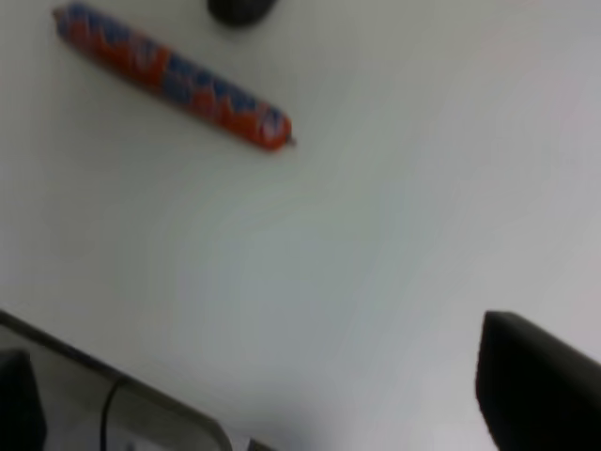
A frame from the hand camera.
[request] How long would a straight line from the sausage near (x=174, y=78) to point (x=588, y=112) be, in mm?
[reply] 261
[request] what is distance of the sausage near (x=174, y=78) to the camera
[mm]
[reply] 353
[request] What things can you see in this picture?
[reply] A red and blue stick-shaped item on a pale surface, some dark shapes at the edges, and a dark cable-like line in the lower left corner.
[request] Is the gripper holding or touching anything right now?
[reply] No, it doesn't appear to be holding anything, as the space between the dark shapes at the lower edges looks empty.
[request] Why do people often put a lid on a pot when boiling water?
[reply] To trap heat so it boils faster
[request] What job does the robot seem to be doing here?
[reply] It may be about to pick something up from the pale surface, but the photo doesn't make the task certain.
